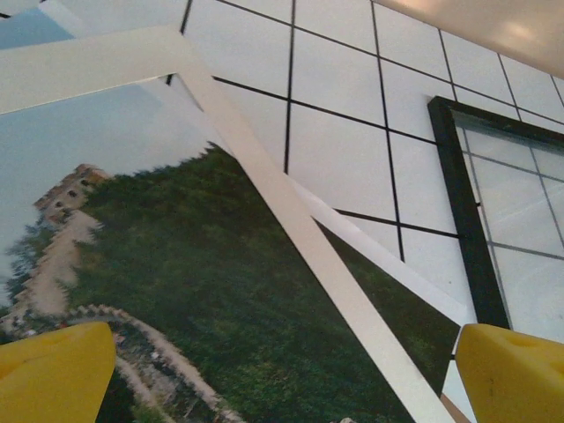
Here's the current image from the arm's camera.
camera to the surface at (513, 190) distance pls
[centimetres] 35.6 cm
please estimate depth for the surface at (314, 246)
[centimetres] 24.9 cm
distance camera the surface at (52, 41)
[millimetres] 249 mm
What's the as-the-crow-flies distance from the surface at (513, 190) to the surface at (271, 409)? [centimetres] 32.3 cm
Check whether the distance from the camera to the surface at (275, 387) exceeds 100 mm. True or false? true
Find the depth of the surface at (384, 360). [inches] 9.0 in
